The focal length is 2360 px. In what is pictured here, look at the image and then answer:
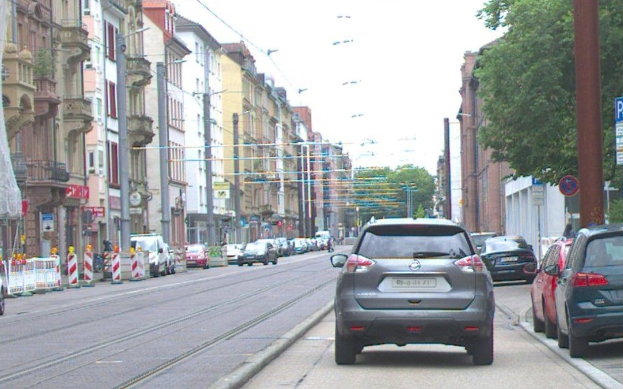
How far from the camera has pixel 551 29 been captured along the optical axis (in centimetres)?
6128

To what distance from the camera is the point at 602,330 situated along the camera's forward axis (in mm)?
28026

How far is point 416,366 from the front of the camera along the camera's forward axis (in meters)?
26.9

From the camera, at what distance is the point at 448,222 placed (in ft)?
87.8

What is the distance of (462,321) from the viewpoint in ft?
84.3

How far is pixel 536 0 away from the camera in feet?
204

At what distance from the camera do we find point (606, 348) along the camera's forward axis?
92.8ft

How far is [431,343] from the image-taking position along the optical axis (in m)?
26.1
